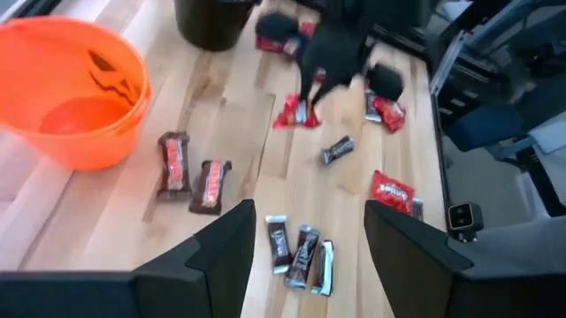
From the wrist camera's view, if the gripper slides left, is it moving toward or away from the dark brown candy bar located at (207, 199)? toward
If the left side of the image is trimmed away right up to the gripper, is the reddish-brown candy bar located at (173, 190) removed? yes
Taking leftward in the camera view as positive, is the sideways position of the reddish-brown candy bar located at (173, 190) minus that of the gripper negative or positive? positive
